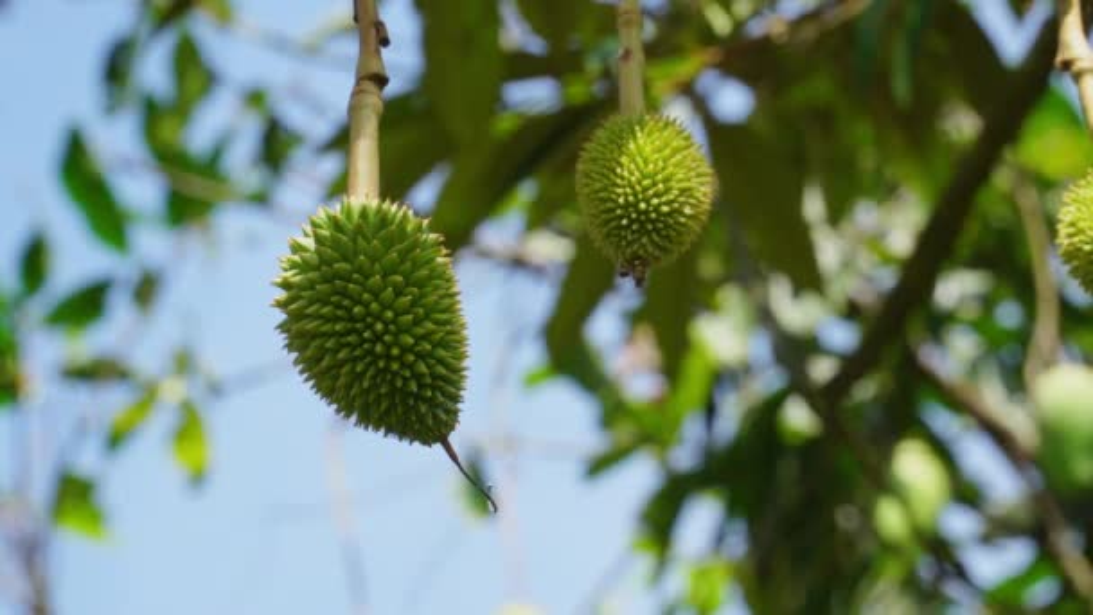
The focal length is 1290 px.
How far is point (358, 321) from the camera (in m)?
0.777
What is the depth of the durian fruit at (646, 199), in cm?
90.2
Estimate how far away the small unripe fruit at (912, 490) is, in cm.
181.2
